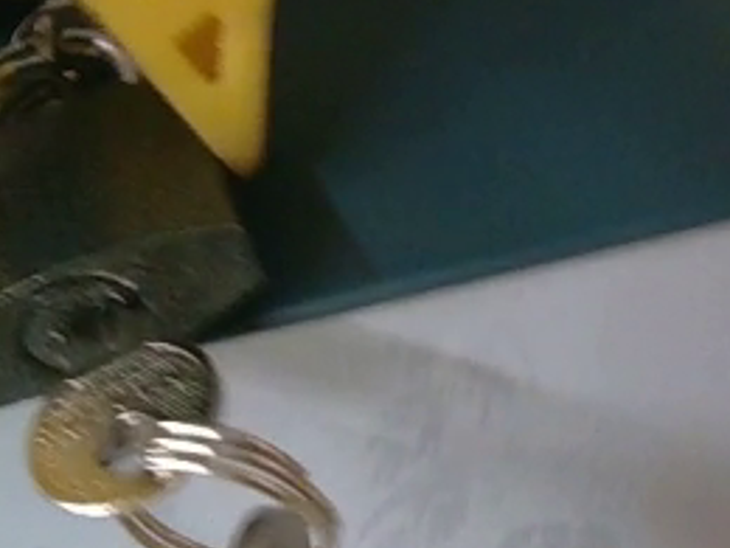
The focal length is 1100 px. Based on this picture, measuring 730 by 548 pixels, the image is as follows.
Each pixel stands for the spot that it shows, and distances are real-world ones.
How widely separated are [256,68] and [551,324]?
0.129ft

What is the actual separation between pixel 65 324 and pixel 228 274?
0.01m

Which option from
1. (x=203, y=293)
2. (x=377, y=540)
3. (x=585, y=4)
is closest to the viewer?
(x=203, y=293)

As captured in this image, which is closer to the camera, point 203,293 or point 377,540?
point 203,293

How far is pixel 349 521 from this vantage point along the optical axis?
14.5cm

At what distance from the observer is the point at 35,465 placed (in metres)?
0.09

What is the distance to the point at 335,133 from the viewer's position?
0.12 metres

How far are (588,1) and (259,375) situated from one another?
5.6 cm

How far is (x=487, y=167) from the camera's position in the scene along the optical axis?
4.42 inches

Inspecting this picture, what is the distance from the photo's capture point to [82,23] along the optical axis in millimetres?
129

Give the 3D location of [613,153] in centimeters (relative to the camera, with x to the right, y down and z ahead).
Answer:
(2.5, -1.2, 10.9)

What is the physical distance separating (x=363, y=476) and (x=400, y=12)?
0.06 m

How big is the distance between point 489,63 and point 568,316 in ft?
0.10

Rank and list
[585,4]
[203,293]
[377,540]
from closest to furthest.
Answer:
[203,293] < [585,4] < [377,540]

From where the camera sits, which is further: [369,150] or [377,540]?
[377,540]

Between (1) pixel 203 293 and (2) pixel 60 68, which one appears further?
(2) pixel 60 68

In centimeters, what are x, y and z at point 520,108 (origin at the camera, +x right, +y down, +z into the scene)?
(1.7, -1.8, 11.6)

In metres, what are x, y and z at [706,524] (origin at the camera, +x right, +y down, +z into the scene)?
(0.052, 0.038, 0.162)

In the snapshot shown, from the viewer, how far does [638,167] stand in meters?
0.11

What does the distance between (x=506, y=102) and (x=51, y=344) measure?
52 mm

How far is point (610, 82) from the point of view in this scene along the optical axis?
4.53 inches

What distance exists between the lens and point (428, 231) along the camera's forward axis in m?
0.11

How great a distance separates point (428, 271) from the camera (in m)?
0.11
